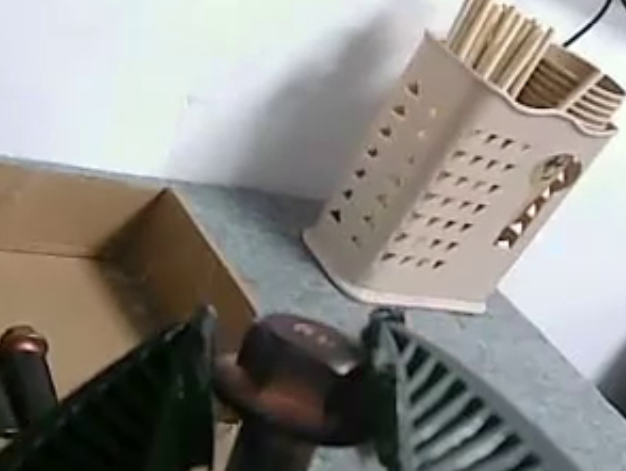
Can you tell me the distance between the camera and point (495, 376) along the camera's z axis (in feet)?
2.17

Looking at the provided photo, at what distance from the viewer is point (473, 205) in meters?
0.65

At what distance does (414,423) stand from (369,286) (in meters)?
0.55

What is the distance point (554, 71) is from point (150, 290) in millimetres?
323

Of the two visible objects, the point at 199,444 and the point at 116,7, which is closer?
the point at 199,444

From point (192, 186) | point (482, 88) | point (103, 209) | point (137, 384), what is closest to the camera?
point (137, 384)

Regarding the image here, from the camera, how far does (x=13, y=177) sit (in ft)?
1.48

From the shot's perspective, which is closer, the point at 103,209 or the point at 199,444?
the point at 199,444

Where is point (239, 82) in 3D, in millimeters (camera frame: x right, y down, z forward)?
(-48, -101, 625)

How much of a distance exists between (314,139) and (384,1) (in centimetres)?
11.4

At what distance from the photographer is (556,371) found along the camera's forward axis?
723 millimetres

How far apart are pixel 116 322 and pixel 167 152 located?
17.9cm

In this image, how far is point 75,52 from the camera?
21.12 inches

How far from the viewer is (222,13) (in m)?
0.58

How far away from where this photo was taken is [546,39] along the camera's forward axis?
2.092 ft

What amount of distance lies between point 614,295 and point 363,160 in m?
0.66

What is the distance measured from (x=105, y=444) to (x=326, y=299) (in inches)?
20.60

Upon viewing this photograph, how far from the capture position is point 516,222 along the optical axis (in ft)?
2.25

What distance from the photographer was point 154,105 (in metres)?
0.59

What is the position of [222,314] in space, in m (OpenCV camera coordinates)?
(-0.045, 0.039, 0.476)

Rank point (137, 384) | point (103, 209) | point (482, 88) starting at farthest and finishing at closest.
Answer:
point (482, 88)
point (103, 209)
point (137, 384)

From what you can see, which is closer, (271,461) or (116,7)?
(271,461)

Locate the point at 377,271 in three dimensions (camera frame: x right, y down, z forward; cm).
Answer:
(4.3, 2.4, 64.3)
